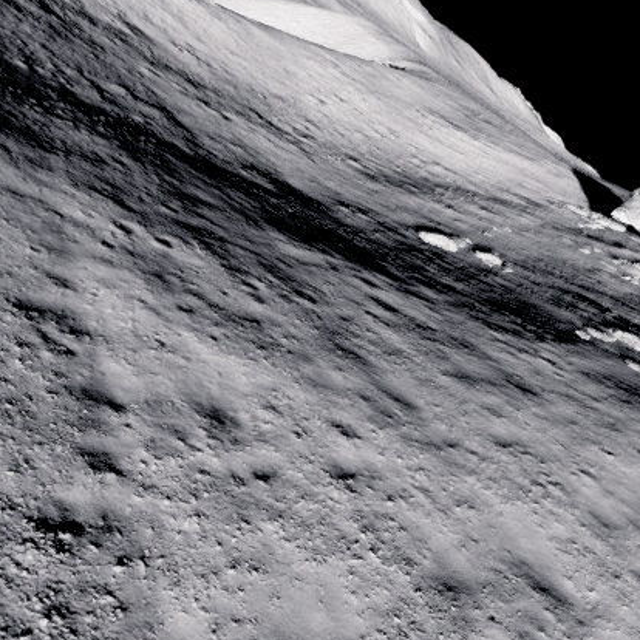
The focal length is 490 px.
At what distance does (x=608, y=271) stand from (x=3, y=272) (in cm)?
2916

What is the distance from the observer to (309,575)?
20.6ft

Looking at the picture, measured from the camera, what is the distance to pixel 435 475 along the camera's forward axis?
8.71 metres

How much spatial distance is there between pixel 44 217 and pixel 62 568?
26.1 ft

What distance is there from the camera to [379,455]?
8594 mm

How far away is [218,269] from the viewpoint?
11.9 m

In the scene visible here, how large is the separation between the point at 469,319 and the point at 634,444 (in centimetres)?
541

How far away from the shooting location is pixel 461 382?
11.7 m

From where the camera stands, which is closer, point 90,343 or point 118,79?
point 90,343

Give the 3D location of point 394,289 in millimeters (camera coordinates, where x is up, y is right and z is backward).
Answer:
(880, 2271, -15237)

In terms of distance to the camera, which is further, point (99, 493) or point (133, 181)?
point (133, 181)

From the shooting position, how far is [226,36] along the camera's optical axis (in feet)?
135

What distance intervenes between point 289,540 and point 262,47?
149 ft

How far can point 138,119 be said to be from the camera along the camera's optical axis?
19.5 meters

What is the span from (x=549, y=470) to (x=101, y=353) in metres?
8.89

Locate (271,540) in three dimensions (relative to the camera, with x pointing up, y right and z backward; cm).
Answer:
(-298, -66, -646)

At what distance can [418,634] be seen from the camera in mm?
6179

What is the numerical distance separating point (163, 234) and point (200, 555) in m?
8.40

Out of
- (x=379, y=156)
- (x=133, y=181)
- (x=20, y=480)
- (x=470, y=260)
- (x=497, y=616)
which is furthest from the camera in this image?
(x=379, y=156)

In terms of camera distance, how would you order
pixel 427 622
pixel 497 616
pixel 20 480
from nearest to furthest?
pixel 20 480 → pixel 427 622 → pixel 497 616

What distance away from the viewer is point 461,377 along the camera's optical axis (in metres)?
11.9

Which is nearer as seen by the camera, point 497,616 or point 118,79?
point 497,616

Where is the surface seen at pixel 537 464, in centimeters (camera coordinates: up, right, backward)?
(-297, 443, -1005)
